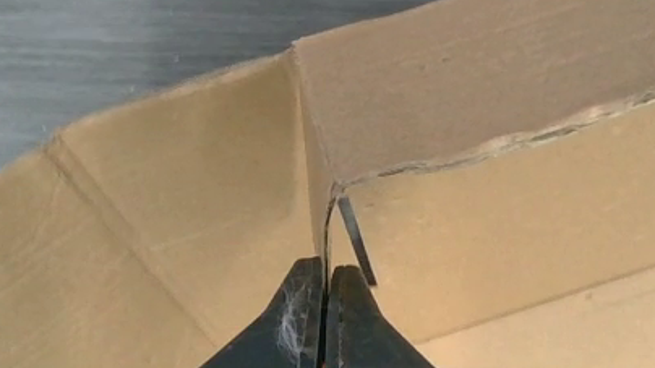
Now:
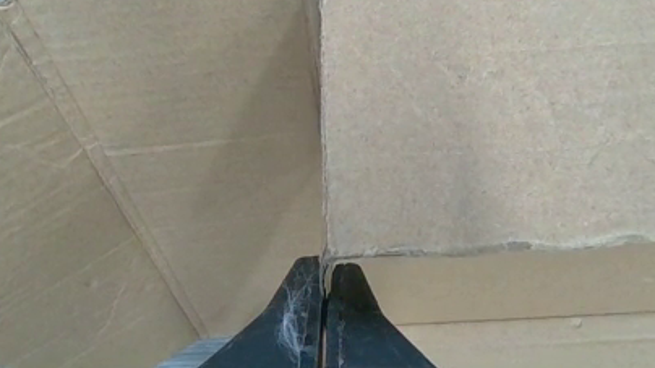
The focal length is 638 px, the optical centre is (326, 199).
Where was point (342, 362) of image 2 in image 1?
on the gripper
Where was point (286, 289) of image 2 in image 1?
on the gripper
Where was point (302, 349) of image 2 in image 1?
on the gripper
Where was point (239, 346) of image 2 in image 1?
on the gripper
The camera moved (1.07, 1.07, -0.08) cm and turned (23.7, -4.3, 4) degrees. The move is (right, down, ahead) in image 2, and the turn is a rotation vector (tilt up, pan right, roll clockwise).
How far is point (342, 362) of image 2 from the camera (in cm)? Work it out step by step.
In image 1: it moves with the camera, so can't triangulate
Estimated depth: about 8.8 cm
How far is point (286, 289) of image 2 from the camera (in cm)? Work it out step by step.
In image 1: it moves with the camera, so can't triangulate
Estimated depth: about 12.5 cm
